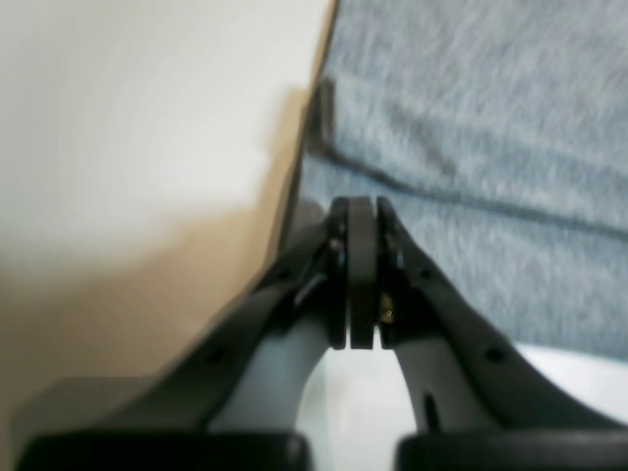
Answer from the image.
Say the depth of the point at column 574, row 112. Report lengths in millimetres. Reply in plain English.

The point at column 574, row 112 has a depth from the camera of 174 mm.

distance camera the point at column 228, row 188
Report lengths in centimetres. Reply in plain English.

The estimated depth of the point at column 228, row 188 from the camera is 15.0 cm.

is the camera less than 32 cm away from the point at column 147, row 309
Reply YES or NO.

YES.

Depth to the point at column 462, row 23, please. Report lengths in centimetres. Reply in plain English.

In camera coordinates, the point at column 462, row 23 has a depth of 18.1 cm.

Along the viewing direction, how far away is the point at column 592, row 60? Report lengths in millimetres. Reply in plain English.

From the lens, the point at column 592, row 60 is about 183 mm away.

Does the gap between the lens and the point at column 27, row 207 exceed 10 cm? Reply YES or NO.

YES.

